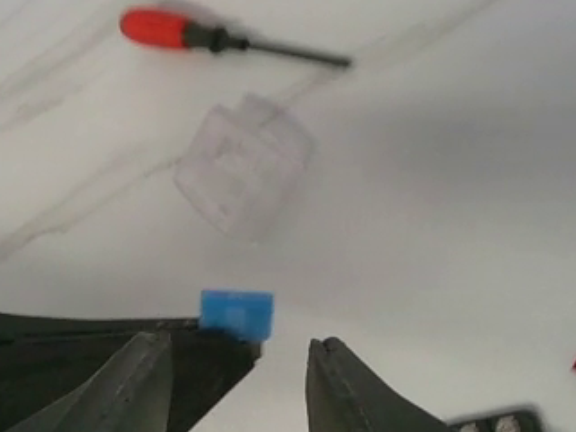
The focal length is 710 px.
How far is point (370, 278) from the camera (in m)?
0.310
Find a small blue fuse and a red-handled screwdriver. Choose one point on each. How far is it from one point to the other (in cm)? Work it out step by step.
Small blue fuse: at (243, 314), depth ≈ 18.4 cm
Red-handled screwdriver: at (151, 27), depth ≈ 41.0 cm
Offset in the image plane ≈ 16.2 cm
Depth offset = 41.0 − 18.4 = 22.6 cm
Distance = √(offset in the image plane² + depth offset²) = √(16.2² + 22.6²) = 27.8 cm
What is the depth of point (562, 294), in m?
0.256
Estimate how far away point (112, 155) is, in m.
0.450
